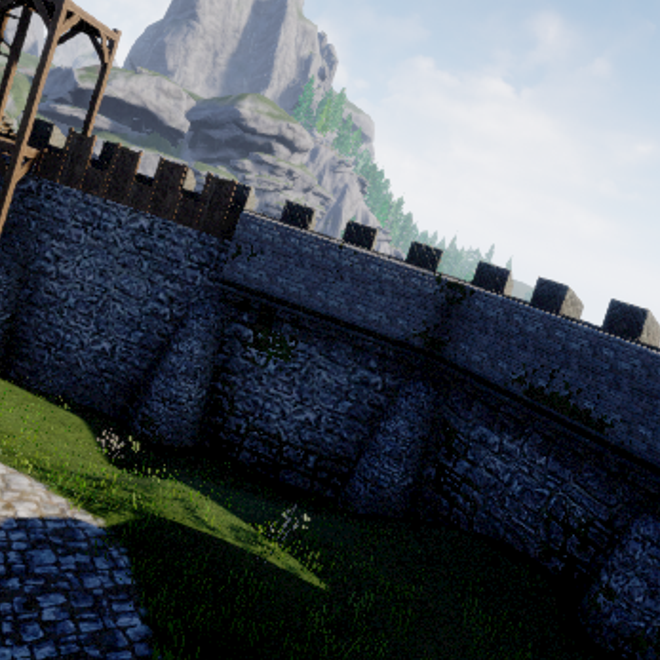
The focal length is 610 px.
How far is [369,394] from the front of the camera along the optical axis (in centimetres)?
2239

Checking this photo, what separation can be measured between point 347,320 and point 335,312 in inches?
19.4

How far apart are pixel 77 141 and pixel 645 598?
910 inches

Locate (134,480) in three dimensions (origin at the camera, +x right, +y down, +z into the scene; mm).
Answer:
(-5199, 3827, 16625)

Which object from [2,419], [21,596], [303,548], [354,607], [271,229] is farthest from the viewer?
[271,229]

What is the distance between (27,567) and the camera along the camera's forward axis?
10802mm

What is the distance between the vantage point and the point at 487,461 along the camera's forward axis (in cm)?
1974

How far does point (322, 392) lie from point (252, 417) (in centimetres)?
285

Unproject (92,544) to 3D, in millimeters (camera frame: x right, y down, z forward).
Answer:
(-4493, 3933, 11993)

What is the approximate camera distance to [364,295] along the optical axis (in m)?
21.5

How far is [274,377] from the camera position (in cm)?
2287

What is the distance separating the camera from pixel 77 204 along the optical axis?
23229 millimetres

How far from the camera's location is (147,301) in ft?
76.4

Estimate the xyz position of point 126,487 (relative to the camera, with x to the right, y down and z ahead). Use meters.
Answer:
(-4.73, 3.53, 14.59)

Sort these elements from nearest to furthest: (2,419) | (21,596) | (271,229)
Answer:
(21,596) → (2,419) → (271,229)

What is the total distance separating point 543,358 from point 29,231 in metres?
19.6

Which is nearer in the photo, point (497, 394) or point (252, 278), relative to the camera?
point (497, 394)

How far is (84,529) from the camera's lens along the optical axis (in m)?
12.4

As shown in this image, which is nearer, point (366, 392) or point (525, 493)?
point (525, 493)

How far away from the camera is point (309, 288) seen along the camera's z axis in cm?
2175

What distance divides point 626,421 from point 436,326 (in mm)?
6885

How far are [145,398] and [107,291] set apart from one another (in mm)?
4475

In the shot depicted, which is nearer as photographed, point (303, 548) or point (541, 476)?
point (303, 548)
